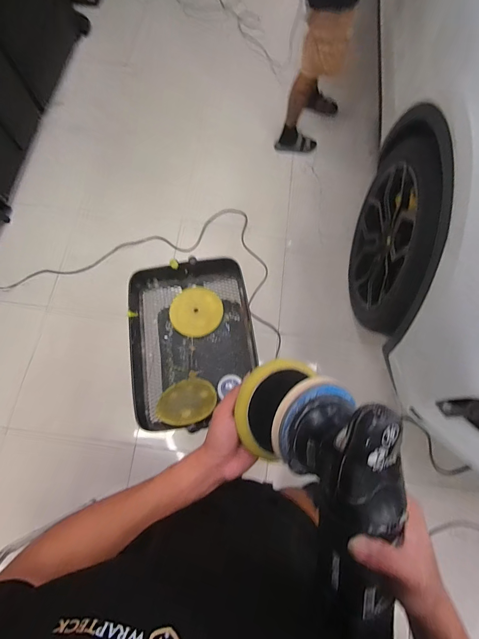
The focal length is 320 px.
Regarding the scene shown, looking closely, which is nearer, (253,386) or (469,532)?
(253,386)

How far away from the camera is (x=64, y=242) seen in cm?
181.0

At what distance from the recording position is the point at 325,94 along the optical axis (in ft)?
6.84

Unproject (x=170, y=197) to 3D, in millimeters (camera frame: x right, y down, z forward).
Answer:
(-408, -715, 1858)

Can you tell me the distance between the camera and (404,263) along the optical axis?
3.645 ft

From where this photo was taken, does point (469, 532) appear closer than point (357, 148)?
Yes

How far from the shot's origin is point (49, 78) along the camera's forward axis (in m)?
2.07

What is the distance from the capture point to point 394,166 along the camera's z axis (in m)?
1.29

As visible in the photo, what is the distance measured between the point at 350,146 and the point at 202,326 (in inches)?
75.87

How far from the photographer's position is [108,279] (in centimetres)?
175.8

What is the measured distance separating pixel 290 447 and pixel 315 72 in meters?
1.85

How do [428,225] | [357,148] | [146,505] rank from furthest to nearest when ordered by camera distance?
[357,148]
[428,225]
[146,505]

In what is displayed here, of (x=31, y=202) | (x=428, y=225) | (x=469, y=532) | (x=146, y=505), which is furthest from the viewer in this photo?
(x=31, y=202)

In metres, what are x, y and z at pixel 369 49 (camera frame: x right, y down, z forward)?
(0.754, -1.560, 1.826)

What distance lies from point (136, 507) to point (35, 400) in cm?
146.0

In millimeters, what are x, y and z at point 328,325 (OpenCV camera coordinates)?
(463, 34, 1652)

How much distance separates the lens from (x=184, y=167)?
77.14 inches

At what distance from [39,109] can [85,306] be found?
1.36m

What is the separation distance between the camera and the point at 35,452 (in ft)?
5.04

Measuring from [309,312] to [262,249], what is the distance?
0.44 metres

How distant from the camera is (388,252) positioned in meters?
1.28

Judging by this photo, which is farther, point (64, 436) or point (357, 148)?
point (357, 148)

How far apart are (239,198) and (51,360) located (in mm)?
1357
